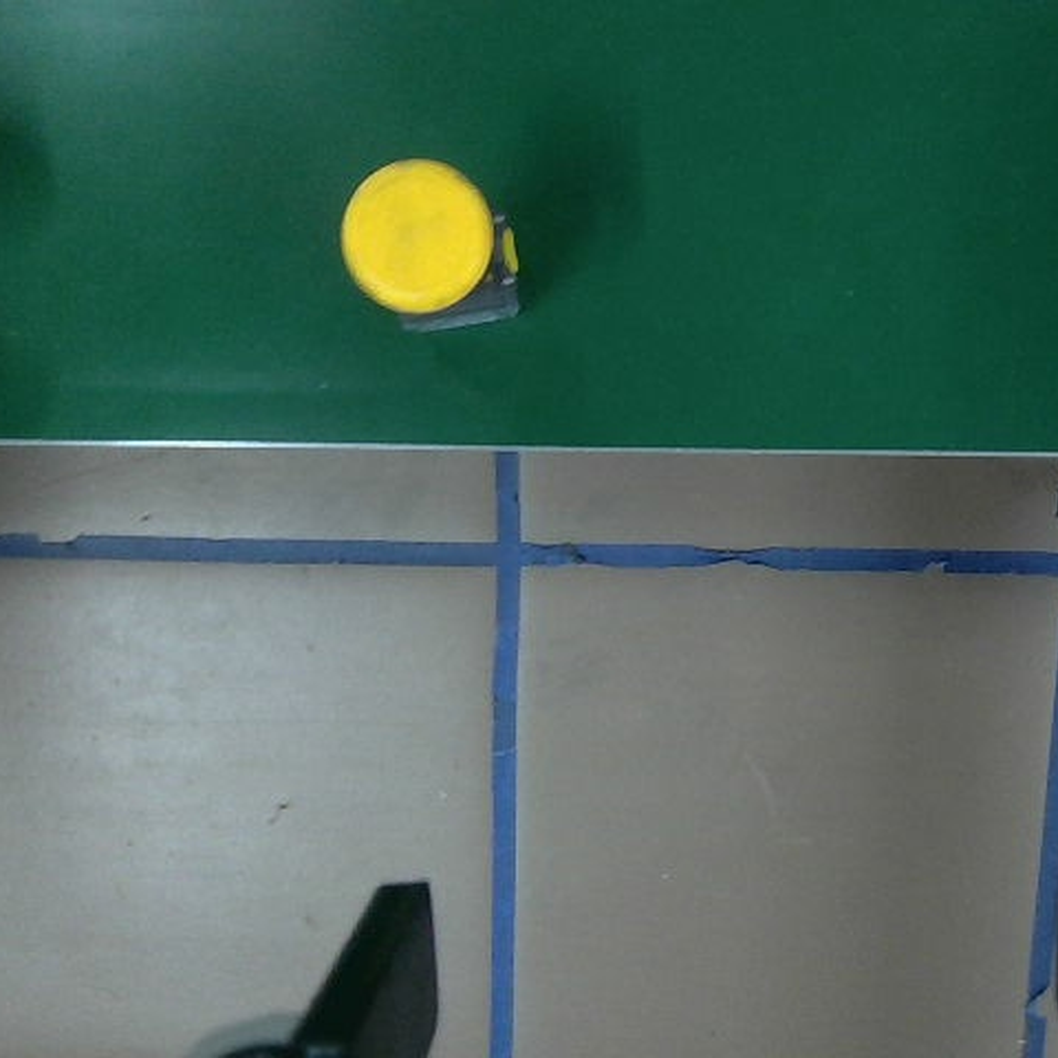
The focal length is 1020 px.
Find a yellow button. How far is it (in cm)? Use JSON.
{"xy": [417, 230], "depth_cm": 27.2}
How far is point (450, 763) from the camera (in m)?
0.43
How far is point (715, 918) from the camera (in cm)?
44.3
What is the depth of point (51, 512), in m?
0.41
